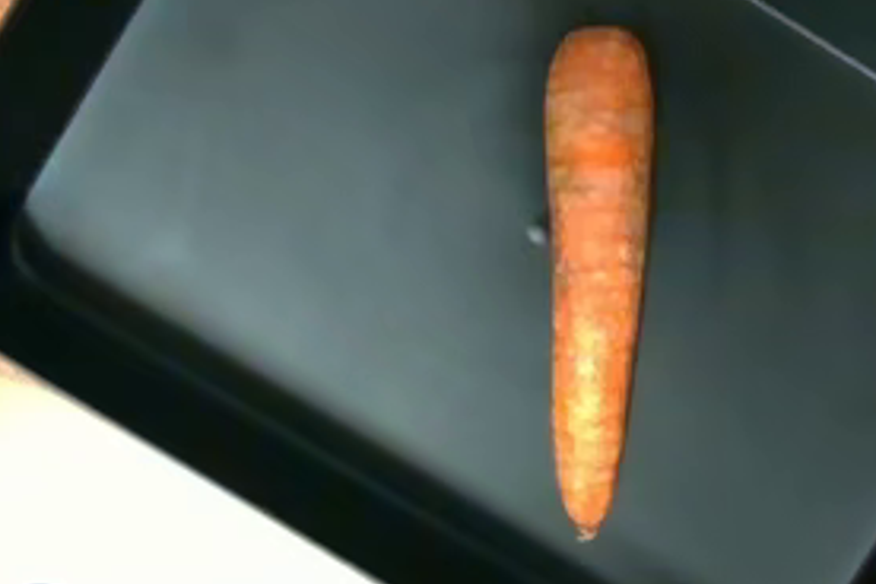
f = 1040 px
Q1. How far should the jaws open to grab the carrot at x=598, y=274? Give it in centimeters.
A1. About 2.2 centimeters.

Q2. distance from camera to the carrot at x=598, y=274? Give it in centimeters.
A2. About 25.6 centimeters.

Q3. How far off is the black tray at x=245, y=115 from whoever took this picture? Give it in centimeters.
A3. About 27.6 centimeters.

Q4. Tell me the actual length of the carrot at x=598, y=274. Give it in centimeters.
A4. About 12.9 centimeters.

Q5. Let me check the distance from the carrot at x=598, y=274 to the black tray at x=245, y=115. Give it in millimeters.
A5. About 103 millimeters.

